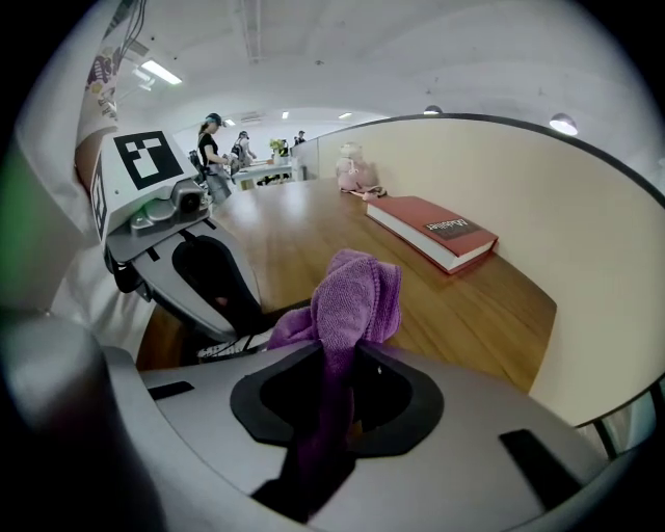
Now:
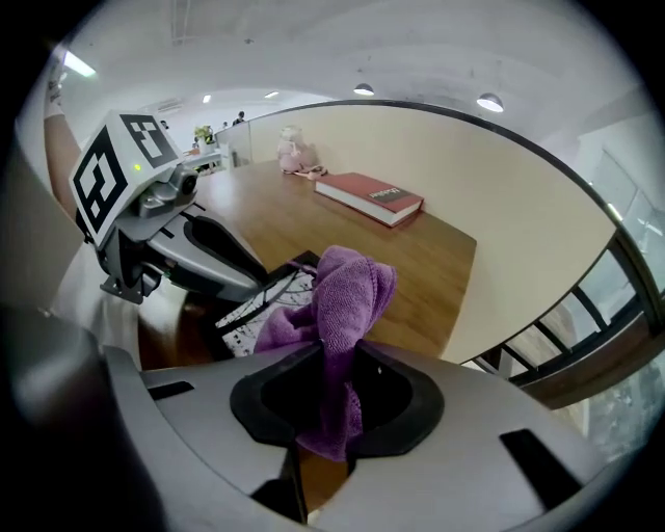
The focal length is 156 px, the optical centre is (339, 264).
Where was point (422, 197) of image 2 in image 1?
[495, 236]
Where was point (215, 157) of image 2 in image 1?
[287, 169]
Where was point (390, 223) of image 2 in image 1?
[448, 269]
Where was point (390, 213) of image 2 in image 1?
[450, 255]
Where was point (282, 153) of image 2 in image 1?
[340, 170]
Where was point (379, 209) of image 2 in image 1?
[437, 247]
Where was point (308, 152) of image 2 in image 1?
[367, 171]
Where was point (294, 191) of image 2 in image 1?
[345, 212]
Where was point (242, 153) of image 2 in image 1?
[311, 167]
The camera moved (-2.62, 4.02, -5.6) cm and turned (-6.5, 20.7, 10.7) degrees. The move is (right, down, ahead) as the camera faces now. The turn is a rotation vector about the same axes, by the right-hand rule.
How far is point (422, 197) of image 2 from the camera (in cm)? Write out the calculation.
Match in image 1: (495, 236)
Lens distortion: too large to triangulate
Depth by eye ≈ 36.6 cm
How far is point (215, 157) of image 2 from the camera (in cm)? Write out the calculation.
Match in image 1: (287, 169)
Lens distortion: too large to triangulate
Depth by eye ≈ 111.4 cm
